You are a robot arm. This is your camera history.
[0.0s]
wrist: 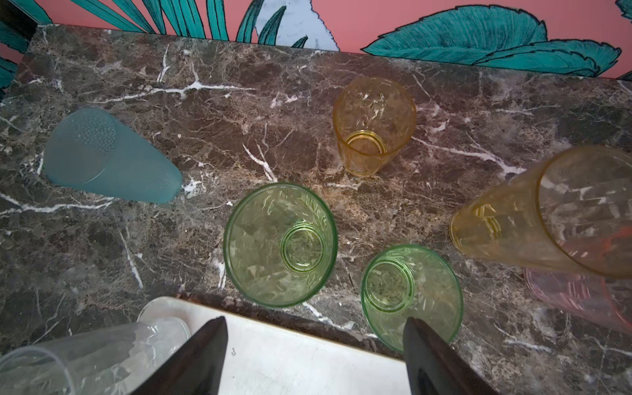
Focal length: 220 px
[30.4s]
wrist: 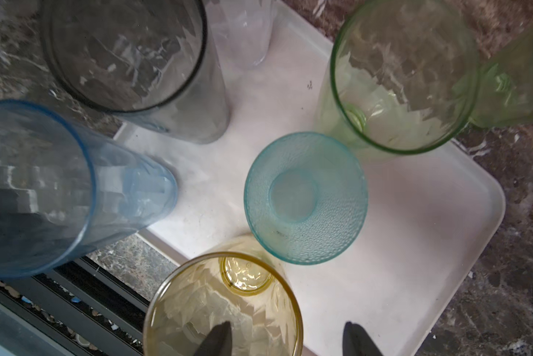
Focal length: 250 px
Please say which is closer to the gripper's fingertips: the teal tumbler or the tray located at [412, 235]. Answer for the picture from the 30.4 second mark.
The teal tumbler
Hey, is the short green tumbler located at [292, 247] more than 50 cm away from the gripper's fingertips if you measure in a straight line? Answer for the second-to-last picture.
No
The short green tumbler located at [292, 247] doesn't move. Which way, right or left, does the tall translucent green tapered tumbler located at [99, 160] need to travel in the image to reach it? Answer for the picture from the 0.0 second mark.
Right
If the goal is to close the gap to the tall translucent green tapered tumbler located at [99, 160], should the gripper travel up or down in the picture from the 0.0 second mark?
Up
